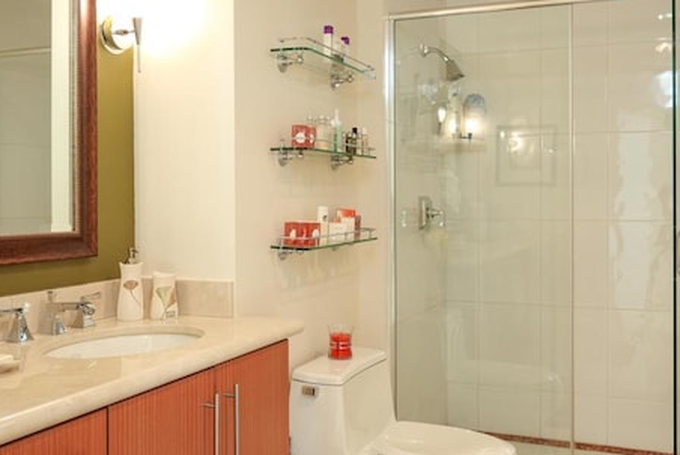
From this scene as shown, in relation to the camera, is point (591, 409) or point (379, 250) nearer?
point (379, 250)

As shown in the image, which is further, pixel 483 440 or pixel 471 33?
pixel 471 33

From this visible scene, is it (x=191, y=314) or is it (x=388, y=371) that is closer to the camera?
(x=191, y=314)

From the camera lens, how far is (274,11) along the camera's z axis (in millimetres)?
2307

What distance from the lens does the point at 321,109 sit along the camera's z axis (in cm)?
262

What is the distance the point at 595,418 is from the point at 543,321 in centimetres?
83

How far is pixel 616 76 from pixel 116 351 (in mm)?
2617

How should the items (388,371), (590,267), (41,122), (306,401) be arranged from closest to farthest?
1. (41,122)
2. (306,401)
3. (388,371)
4. (590,267)

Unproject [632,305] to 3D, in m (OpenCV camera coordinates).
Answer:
(1.42, 0.38, 3.37)

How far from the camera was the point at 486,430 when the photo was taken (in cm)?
308

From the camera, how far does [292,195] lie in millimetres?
2413

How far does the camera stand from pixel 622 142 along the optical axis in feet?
10.9

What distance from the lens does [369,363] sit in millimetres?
2477

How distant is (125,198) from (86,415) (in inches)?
40.5

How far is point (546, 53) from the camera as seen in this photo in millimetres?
2915

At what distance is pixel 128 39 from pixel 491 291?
1.80 meters

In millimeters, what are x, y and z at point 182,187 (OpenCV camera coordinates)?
(-468, -119, 2147)

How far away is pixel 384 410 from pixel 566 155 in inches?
51.2

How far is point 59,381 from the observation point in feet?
4.29

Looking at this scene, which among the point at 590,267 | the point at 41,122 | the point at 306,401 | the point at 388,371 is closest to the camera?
the point at 41,122

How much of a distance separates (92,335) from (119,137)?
627 mm

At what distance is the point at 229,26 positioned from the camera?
2086 mm

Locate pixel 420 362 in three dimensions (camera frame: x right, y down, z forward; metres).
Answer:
(0.36, 0.59, 3.11)
